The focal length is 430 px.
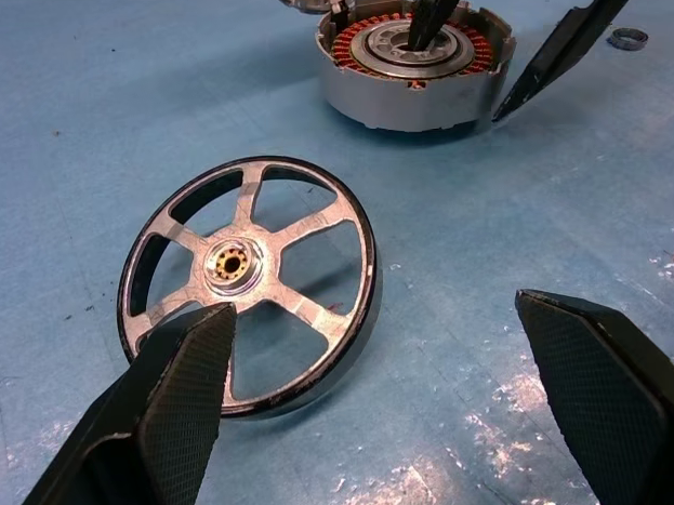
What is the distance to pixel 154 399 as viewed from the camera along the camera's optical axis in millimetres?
63

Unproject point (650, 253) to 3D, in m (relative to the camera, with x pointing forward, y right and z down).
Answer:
(0.162, 0.120, 0.000)

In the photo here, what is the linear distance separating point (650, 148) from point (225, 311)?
8.23 inches

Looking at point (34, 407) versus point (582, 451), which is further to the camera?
point (34, 407)

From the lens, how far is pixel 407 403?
12.8 centimetres

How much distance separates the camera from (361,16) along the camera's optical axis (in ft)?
0.74

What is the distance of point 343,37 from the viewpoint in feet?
0.70

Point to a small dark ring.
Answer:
(631, 37)

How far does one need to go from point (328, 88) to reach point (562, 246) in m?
0.13

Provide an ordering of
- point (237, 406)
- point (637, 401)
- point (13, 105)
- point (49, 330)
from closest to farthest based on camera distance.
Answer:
point (637, 401)
point (237, 406)
point (49, 330)
point (13, 105)

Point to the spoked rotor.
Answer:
(267, 268)

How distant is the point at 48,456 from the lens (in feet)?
0.40

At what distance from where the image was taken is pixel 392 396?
0.425ft

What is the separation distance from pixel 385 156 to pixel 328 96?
44 mm

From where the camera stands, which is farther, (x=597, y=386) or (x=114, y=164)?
(x=114, y=164)

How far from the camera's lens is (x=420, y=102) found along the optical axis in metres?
0.18

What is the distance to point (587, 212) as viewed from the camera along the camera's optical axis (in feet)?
0.57

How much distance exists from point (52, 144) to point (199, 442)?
0.656 feet

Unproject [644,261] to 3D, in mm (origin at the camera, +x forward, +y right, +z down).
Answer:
(160, 116, 3)
